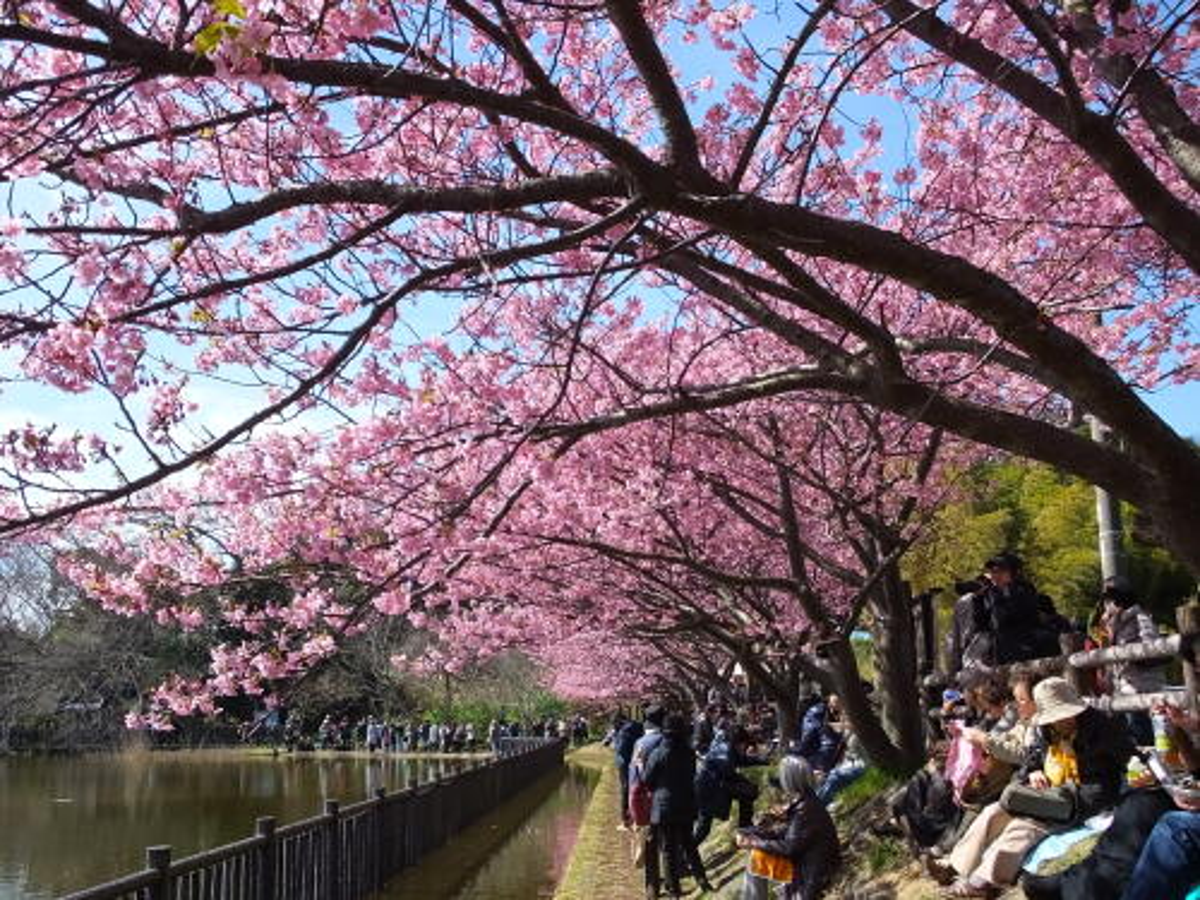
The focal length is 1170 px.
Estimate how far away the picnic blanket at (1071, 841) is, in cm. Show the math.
Edge pixels: (1022, 866), (1113, 814)
Physical span ≈ 44.9 cm
Apparent span = √((1113 − 1022)² + (866 − 814)²) = 105 px
Depth = focal length × physical span ÷ apparent span = 1170 × 44.9 ÷ 105 = 500.3 cm
